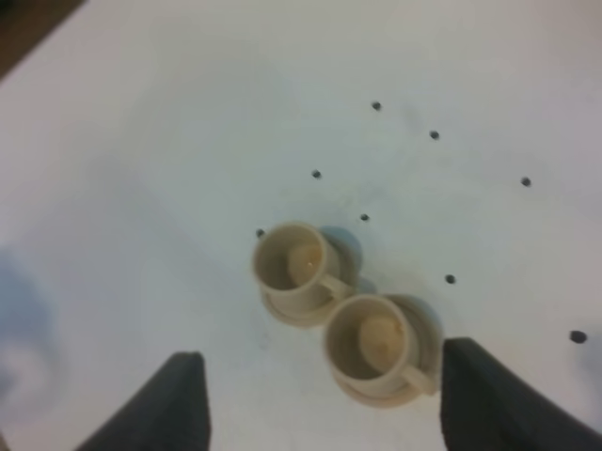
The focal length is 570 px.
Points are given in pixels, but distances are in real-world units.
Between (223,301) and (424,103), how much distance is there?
22.2 centimetres

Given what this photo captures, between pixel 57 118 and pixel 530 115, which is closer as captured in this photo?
pixel 530 115

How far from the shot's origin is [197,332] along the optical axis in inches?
17.18

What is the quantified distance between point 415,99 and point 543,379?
0.232m

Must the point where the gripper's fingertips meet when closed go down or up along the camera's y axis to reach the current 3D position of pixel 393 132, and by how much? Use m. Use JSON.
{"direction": "up", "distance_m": 0.104}

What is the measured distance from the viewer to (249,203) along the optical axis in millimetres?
471

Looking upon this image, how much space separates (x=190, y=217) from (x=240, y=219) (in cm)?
4.7

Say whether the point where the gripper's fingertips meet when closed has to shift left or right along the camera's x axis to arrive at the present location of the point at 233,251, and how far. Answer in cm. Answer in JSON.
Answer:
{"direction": "left", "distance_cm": 5.8}

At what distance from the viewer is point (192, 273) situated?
0.460 meters

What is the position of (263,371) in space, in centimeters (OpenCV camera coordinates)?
(-2.8, 10.3, 40.8)

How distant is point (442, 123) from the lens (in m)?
0.444

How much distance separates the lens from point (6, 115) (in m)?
0.611

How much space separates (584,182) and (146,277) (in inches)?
13.29

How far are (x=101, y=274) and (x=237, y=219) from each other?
126 millimetres

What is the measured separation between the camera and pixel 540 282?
37.7 centimetres

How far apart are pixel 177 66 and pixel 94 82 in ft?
0.311

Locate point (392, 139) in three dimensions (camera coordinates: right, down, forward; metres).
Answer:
(0.071, -0.069, 0.454)

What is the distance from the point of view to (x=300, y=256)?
390 mm

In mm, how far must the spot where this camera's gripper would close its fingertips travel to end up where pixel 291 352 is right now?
294

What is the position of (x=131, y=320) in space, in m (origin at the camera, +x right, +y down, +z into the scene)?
(-0.136, 0.075, 0.457)

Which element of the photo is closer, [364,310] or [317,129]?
[364,310]

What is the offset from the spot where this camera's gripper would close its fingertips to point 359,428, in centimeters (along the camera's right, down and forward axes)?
(3.4, 10.1, 25.1)

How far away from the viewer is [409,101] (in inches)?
18.25

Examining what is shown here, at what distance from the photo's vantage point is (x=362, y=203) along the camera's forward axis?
43.8 centimetres
